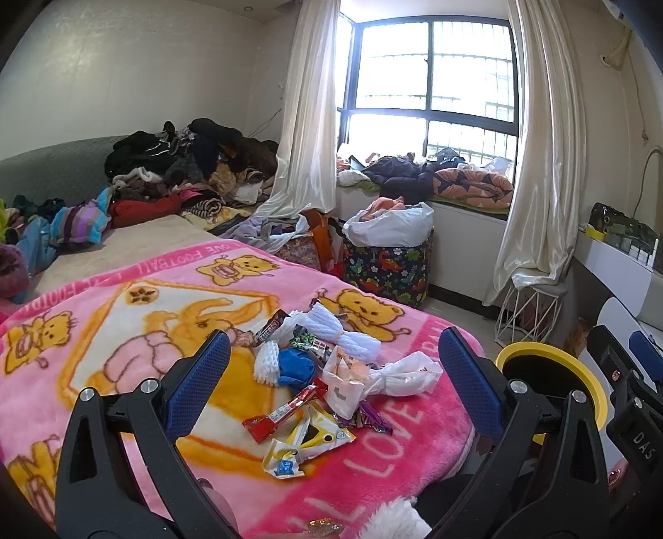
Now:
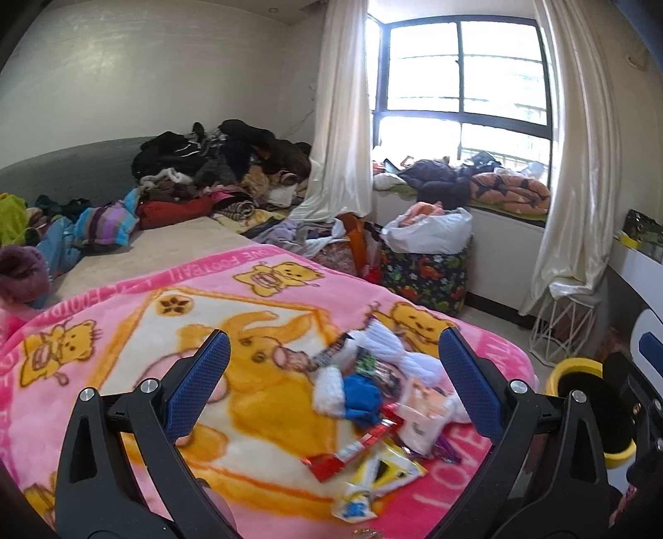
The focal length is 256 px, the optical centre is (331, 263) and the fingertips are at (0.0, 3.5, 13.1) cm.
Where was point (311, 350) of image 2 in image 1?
[256, 329]
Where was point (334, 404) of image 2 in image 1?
[270, 373]
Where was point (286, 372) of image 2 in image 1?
[234, 348]
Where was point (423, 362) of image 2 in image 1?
[359, 340]
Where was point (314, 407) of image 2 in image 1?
[255, 377]
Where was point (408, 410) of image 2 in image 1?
[330, 376]
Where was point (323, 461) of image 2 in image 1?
[258, 422]
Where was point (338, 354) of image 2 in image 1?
[277, 330]
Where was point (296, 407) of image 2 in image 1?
[240, 377]
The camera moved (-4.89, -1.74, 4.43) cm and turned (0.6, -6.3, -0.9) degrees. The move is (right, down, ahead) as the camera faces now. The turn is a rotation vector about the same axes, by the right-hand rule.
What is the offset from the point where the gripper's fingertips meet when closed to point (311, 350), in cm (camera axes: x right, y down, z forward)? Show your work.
Match in image 1: (256, 329)
Lens distortion: too large to triangulate
Depth by eye ~ 37.1 cm
Right of the camera ~ -3.0 cm
Down from the camera ~ 13.1 cm
Offset = (right, down, depth) - fingertips = (-3.0, 13.1, 37.1) - (0.0, 3.5, 13.1) = (-3.0, 9.6, 24.0) cm
Between the fingers? no
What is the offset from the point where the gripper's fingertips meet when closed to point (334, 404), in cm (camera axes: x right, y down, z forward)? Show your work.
Match in image 1: (270, 373)
Lens distortion: too large to triangulate
Depth by eye ~ 25.2 cm
Right of the camera ~ 0.4 cm
Down from the camera ~ 15.6 cm
Offset = (right, down, depth) - fingertips = (0.4, 15.6, 25.2) - (0.0, 3.5, 13.1) = (0.4, 12.1, 12.1) cm
Between the fingers? no
